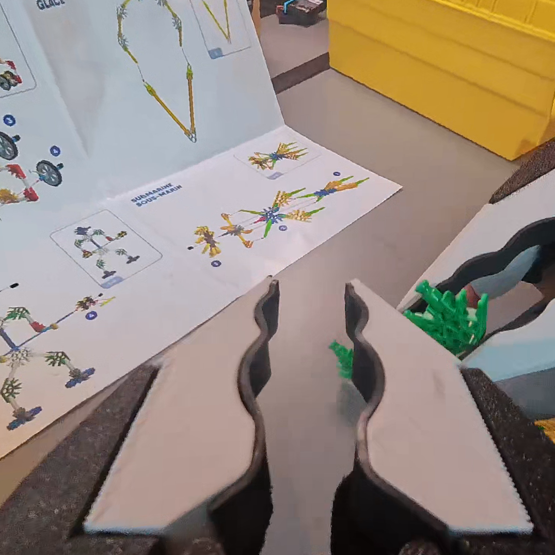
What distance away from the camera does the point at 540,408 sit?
21.1 centimetres

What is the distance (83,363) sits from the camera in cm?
24.2

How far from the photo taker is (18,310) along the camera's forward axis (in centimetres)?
27.2

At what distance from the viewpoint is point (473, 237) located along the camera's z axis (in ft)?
0.559

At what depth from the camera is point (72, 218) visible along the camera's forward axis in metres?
0.334

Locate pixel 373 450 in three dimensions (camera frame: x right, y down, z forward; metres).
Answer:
(0.018, 0.032, 0.071)

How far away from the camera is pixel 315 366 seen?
0.778 ft

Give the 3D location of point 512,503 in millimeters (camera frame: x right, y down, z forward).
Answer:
(38, 37, 59)

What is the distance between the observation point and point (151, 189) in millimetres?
361

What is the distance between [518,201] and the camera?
0.170 metres

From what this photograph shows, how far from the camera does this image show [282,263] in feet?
0.983

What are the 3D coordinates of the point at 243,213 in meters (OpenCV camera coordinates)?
(-0.024, -0.046, 0.342)
